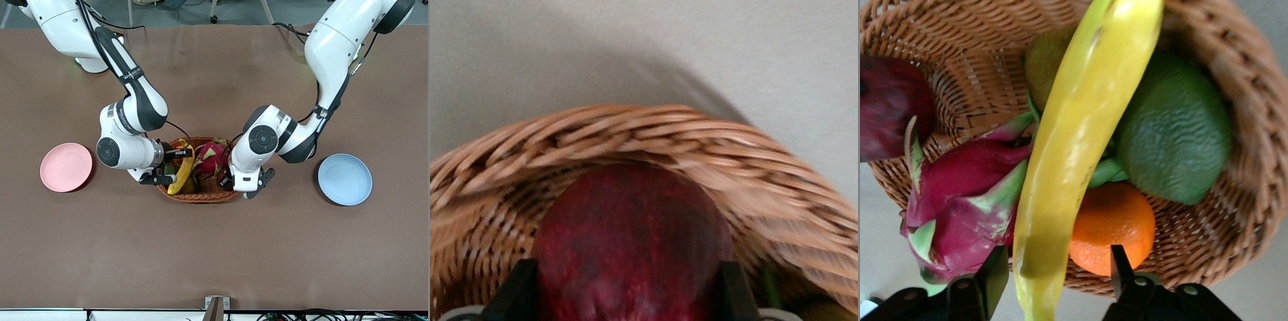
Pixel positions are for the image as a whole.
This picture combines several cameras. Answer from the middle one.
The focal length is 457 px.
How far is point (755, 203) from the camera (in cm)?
21.8
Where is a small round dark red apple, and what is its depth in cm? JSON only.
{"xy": [629, 279], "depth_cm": 12.6}
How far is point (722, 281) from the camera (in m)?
0.146
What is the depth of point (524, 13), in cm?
21.0
